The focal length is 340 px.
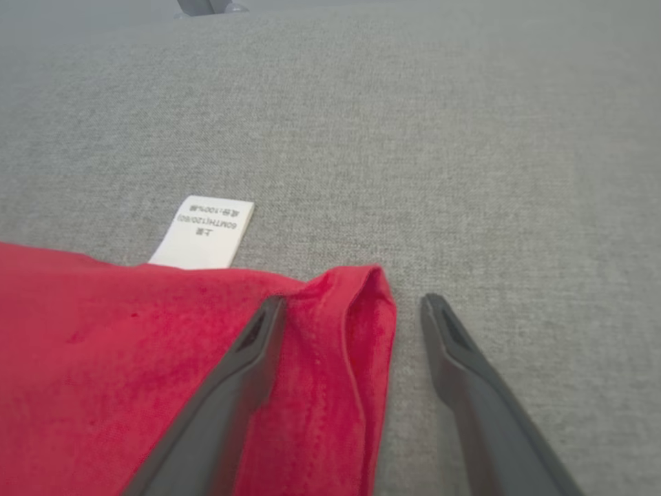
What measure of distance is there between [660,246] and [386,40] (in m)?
0.149

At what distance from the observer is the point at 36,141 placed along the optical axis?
169 millimetres

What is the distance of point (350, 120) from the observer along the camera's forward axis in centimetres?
14.3

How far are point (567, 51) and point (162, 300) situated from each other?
196 millimetres

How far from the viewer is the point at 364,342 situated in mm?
92

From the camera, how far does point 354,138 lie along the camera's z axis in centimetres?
13.6

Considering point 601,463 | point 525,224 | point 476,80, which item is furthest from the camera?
point 476,80

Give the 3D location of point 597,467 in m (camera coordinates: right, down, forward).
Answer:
(0.062, 0.051, 0.070)

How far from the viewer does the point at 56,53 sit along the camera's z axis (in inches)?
9.22

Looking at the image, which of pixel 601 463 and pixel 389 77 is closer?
pixel 601 463

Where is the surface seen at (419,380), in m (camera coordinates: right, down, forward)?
(0.024, 0.035, 0.087)

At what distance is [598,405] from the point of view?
7.6cm

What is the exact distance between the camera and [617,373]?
79 mm

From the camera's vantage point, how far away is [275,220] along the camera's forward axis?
120 millimetres

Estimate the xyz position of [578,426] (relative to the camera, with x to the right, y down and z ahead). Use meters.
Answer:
(0.060, 0.043, 0.075)

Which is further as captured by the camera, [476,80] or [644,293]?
[476,80]

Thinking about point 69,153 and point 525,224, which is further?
point 69,153

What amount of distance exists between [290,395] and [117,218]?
9.5 centimetres

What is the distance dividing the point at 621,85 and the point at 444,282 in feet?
0.397

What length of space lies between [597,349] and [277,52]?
190mm

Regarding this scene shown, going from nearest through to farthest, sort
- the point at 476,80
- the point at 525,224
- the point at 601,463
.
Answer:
the point at 601,463, the point at 525,224, the point at 476,80

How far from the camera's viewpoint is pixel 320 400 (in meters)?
0.086

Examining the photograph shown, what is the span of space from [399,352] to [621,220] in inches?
3.25
